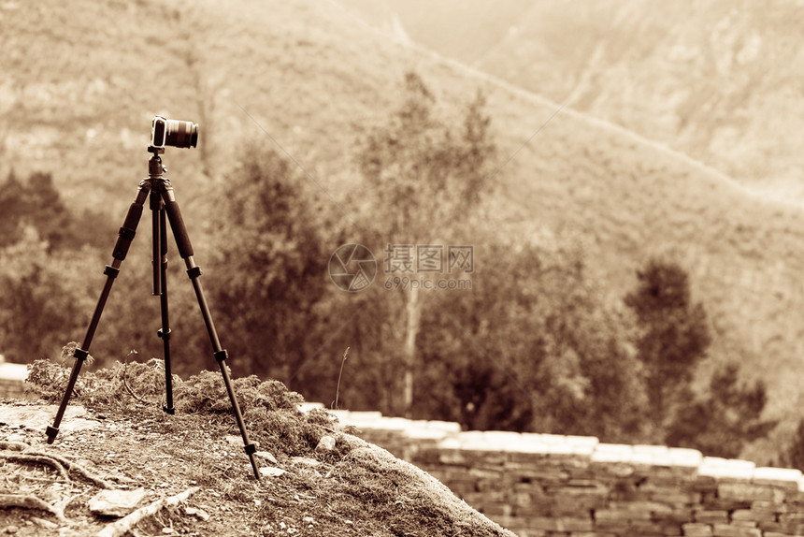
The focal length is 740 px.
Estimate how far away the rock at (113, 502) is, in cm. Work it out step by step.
Endpoints: (87, 502), (142, 499)
True size ≈ 28.3 cm
Size in the image = √((142 − 87)² + (502 − 499)²) = 55 px
Distance from the camera = focal length × true size / size in the image = 740 × 28.3 / 55 = 380.8 cm
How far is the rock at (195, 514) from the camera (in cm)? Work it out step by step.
Endpoints: (185, 511), (209, 516)
True size ≈ 13.5 cm
Size in the image = √((209 − 185)² + (516 − 511)²) = 25 px
Distance from the camera = focal length × true size / size in the image = 740 × 13.5 / 25 = 399.6 cm
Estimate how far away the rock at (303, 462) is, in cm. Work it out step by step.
Endpoints: (290, 459), (320, 464)
True size ≈ 20.2 cm
Size in the image = √((320 − 290)² + (464 − 459)²) = 30 px
Distance from the camera = focal length × true size / size in the image = 740 × 20.2 / 30 = 498.3 cm
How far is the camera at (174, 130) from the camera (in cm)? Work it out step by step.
Endpoints: (151, 133), (198, 133)
True size ≈ 29.2 cm
Size in the image = 198 − 151 = 47 px
Distance from the camera = focal length × true size / size in the image = 740 × 29.2 / 47 = 459.7 cm
